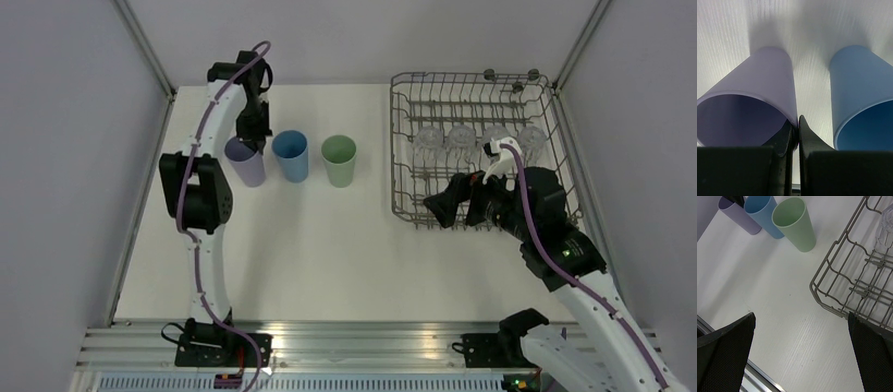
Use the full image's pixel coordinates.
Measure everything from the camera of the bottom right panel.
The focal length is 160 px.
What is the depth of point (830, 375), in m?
0.344
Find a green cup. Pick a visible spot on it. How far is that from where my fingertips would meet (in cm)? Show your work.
Where the fingertips would meet: pixel (800, 316), depth: about 14.9 cm
Green cup: pixel (795, 222), depth: about 34.5 cm
Ahead = object depth - fingertip depth = 34.5 - 14.9 = 19.6 cm
Right of the fingertips: about -1.4 cm
Down from the fingertips: about -17.6 cm
Distance = sqrt(ahead^2 + right^2 + down^2) = sqrt(19.6^2 + (-1.4)^2 + (-17.6)^2) = 26.4 cm
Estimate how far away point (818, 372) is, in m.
0.356
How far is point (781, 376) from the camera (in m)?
0.382
